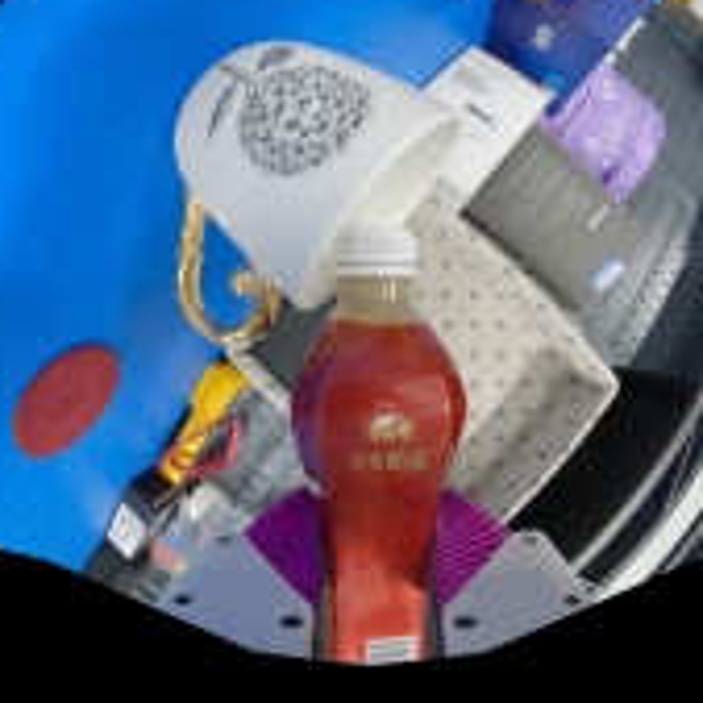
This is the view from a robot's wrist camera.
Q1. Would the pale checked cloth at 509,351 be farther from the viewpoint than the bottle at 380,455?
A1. Yes.

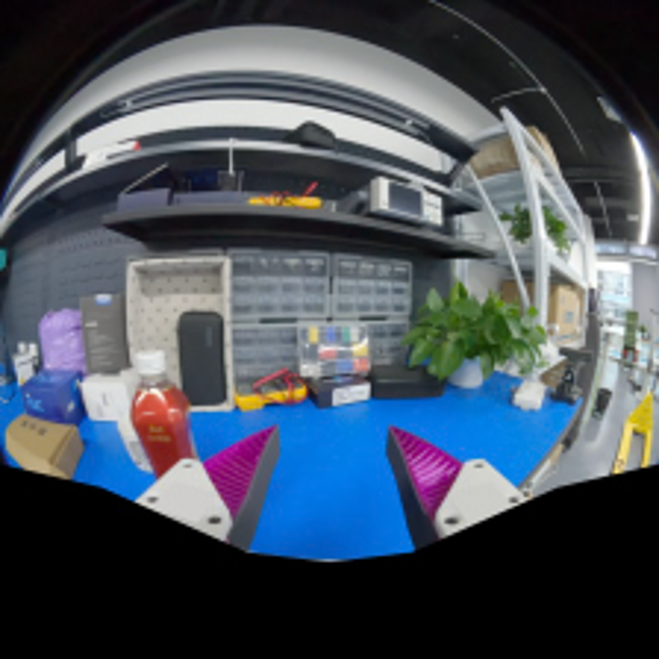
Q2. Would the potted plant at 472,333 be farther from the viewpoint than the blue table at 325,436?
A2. Yes.

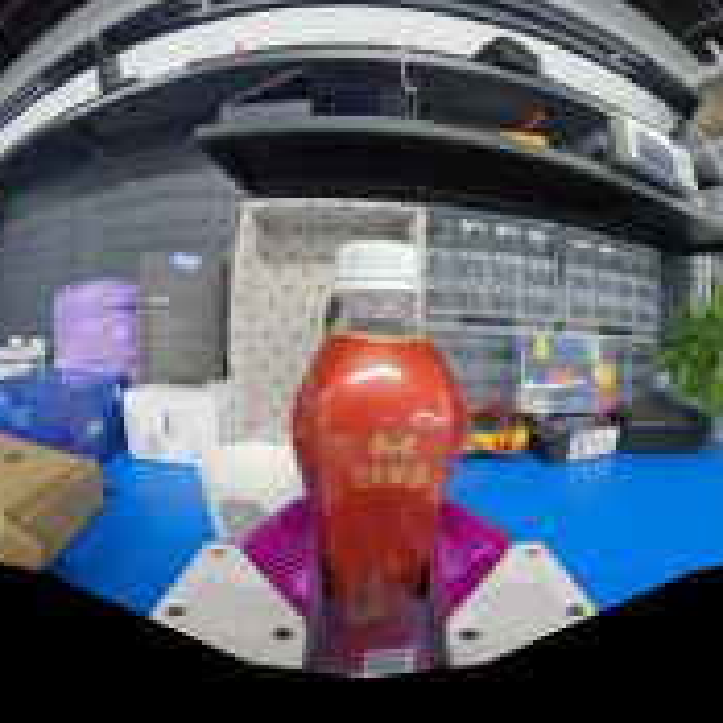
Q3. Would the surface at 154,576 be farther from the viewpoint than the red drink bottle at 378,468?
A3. Yes.

